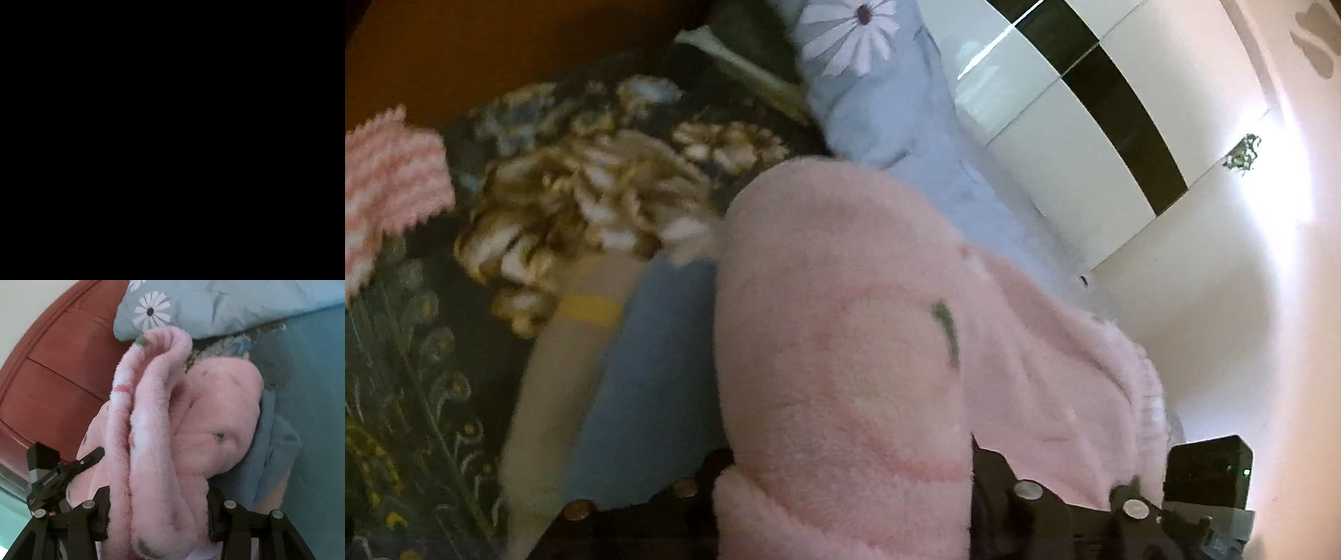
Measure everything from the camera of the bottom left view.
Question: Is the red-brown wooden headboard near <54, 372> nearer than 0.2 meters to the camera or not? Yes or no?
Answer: No

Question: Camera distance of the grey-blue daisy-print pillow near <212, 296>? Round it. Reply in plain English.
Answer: It's roughly 0.36 meters from the lens.

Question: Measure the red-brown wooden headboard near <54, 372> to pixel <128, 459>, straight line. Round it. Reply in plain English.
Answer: Approximately 0.58 meters.

